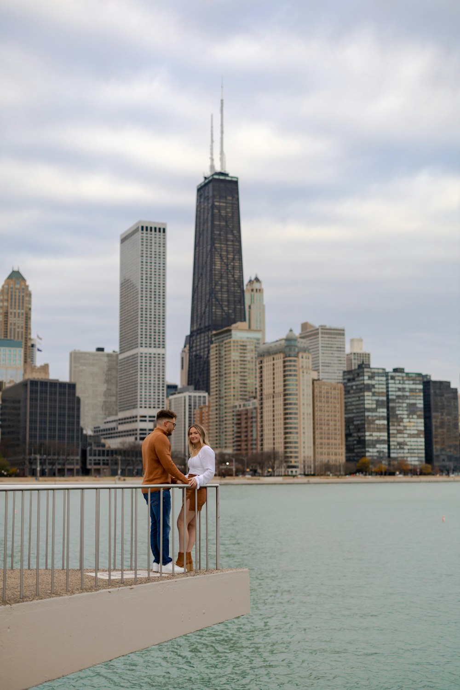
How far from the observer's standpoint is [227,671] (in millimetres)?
16859

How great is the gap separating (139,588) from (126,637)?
2.02ft

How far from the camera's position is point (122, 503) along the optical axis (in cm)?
1071

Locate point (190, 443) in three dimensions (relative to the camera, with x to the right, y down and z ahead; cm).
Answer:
(-61, 154, 1202)

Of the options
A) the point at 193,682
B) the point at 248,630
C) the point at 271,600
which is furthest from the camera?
the point at 271,600

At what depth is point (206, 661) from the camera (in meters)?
18.0

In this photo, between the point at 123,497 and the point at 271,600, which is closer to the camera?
the point at 123,497

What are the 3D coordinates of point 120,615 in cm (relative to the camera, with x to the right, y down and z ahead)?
(-131, 322, 916)

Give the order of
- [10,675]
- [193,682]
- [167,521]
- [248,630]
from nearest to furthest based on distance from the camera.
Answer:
[10,675] < [167,521] < [193,682] < [248,630]

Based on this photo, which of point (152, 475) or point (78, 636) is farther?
point (152, 475)

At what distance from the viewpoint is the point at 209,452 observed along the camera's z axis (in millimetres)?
11734

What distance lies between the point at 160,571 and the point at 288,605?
15762mm

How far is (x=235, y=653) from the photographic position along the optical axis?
18.8 meters

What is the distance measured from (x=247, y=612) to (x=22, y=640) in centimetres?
374

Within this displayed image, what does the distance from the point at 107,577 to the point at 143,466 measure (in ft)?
5.25

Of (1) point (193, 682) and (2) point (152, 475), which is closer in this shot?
(2) point (152, 475)

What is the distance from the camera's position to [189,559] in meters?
11.4

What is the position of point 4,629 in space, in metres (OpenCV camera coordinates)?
(-2.34, 2.96, 7.99)

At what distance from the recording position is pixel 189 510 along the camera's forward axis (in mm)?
11617

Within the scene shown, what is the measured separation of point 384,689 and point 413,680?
3.83ft

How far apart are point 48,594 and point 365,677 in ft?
32.8

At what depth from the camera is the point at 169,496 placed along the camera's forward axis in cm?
1113

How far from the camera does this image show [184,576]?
34.3ft
